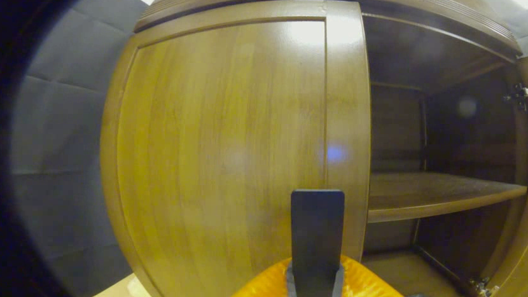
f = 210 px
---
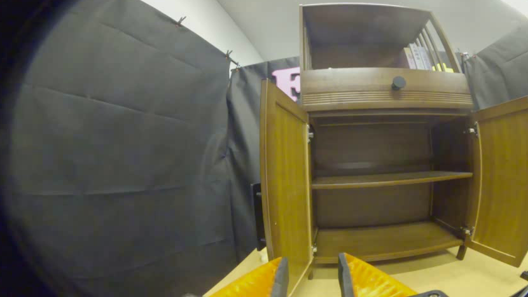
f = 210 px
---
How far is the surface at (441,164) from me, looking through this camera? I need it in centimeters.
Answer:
~57.5 centimetres
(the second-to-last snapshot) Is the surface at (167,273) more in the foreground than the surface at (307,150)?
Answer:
nope
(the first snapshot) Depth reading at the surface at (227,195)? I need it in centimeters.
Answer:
~12.3 centimetres
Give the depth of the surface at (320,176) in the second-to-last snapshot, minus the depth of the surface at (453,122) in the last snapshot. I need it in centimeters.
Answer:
-36.3 centimetres
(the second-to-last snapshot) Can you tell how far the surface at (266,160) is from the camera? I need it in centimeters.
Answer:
~11.8 centimetres
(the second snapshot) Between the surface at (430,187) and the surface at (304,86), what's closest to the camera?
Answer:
the surface at (304,86)
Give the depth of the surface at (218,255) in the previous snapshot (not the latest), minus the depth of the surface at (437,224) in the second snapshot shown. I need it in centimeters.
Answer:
-43.5 centimetres
